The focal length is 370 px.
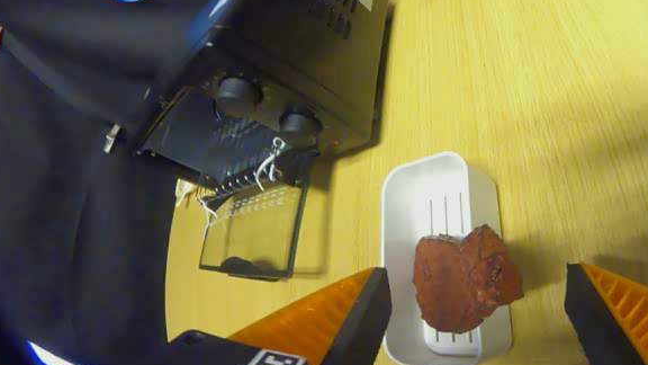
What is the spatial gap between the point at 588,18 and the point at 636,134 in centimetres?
13.8

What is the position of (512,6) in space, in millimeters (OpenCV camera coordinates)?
(176, -202, 290)

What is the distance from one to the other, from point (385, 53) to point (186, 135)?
32.7cm

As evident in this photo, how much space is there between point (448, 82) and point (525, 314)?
245 mm

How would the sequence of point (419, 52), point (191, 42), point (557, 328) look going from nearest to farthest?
point (557, 328)
point (191, 42)
point (419, 52)

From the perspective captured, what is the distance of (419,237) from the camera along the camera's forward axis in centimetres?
26.3

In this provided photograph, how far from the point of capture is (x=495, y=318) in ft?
0.640

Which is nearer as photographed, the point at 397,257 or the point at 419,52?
the point at 397,257

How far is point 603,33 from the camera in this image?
20.5 centimetres

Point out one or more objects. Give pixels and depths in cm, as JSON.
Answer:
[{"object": "white tray", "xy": [438, 190], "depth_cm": 26.3}]

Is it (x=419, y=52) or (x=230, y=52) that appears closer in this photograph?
(x=230, y=52)

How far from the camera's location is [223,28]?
25.3 centimetres

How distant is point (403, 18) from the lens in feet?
1.394

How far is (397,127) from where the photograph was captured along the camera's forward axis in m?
0.353

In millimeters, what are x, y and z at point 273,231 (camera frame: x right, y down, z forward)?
(-65, 69, 458)

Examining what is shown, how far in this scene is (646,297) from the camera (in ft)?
0.274

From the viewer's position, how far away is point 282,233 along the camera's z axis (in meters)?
0.441

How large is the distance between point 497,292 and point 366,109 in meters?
0.251
